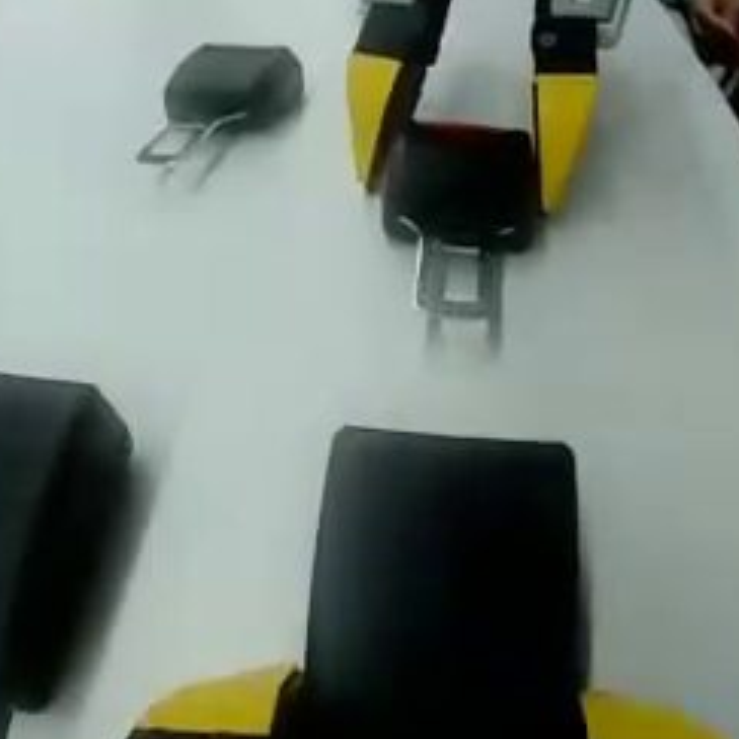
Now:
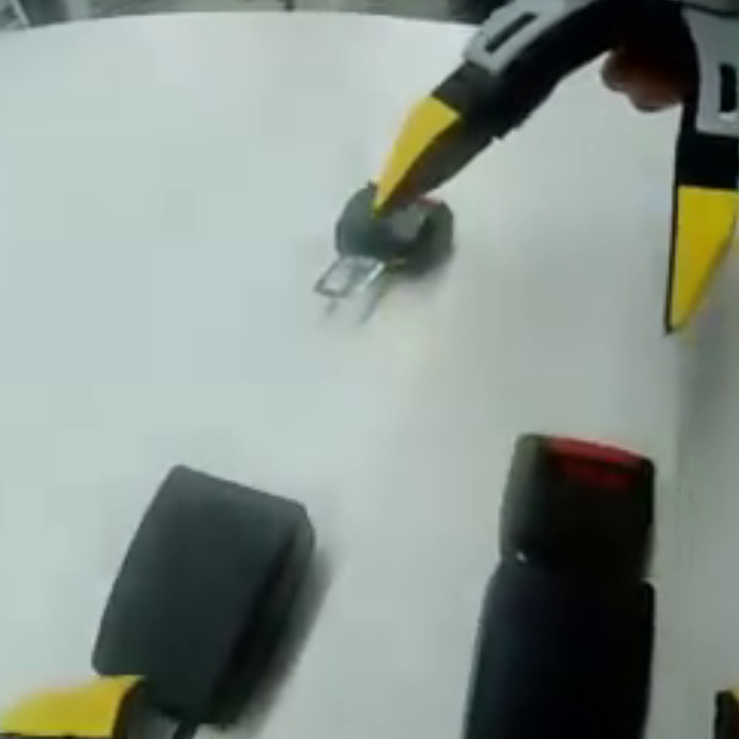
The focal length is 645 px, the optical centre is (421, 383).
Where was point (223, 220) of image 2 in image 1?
[49, 121]
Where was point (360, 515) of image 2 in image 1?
[191, 401]
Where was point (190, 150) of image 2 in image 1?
[22, 67]
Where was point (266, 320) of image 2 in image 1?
[86, 206]
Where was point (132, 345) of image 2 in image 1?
out of view
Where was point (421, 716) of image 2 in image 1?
[290, 657]
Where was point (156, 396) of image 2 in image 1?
out of view
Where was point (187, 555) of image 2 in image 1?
out of view
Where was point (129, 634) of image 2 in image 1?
out of view
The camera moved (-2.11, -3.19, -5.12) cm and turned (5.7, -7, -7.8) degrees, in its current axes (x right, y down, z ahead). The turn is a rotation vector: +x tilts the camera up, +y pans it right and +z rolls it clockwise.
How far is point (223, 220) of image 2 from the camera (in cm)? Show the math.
In image 1: (49, 121)
Lens distortion: too large to triangulate
Depth ≈ 34.8 cm
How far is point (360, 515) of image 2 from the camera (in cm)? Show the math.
In image 1: (191, 401)
Lens distortion: too large to triangulate
Depth ≈ 22.3 cm
